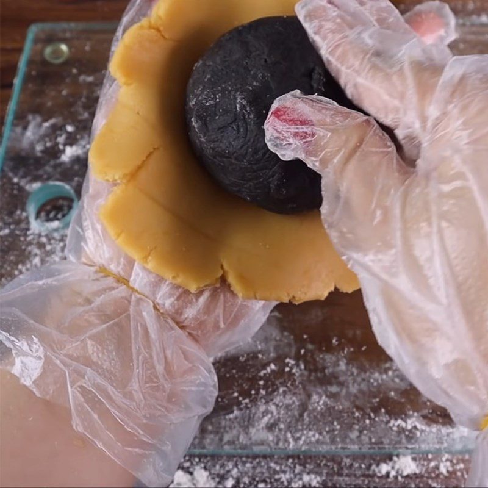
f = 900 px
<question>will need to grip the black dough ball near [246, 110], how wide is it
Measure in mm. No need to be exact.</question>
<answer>65</answer>
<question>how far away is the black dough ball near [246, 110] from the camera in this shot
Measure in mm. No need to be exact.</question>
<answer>312</answer>
